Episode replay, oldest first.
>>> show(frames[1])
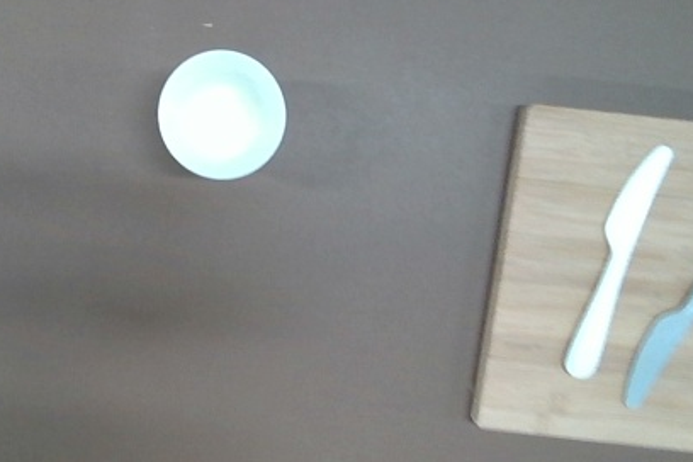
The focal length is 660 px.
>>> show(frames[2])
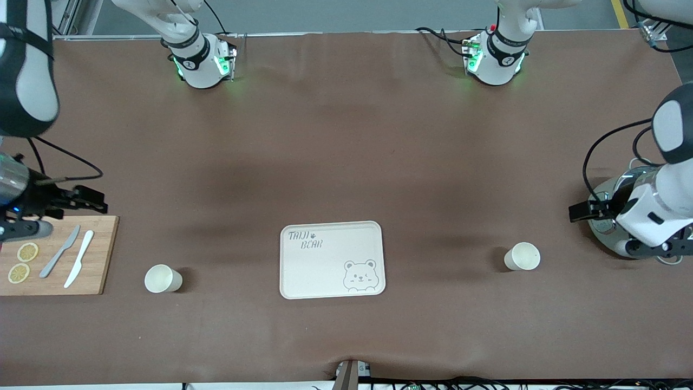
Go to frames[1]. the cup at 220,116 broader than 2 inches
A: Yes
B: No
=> A
